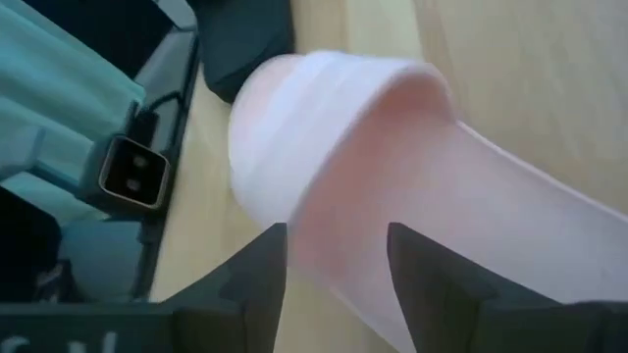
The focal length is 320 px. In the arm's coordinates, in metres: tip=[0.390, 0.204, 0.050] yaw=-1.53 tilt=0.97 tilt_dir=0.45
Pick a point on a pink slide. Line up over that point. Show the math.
Pink slide: at (385, 151)
Where the gripper would land: (389, 265)
Gap right in the image ≈ 0.009 m
Gap up in the image ≈ 0.051 m
Image right, in the arm's axes = (cos(yaw), sin(yaw)) = (cos(-1.53), sin(-1.53)) = (0.041, -0.999)
Image up, in the arm's axes = (-sin(yaw), cos(yaw)) = (0.999, 0.041)
Move = gap right × image right + gap up × image up = 0.009 × (0.041, -0.999) + 0.051 × (0.999, 0.041) = (0.051, -0.007) m
New position = tip + move = (0.390, 0.204) + (0.051, -0.007) = (0.441, 0.197) m
Distance to move = √(0.051² + (-0.007)²) = 0.051 m
Lined up before moving (within 0.02 m)? 0.051 ≥ 0.02, so no
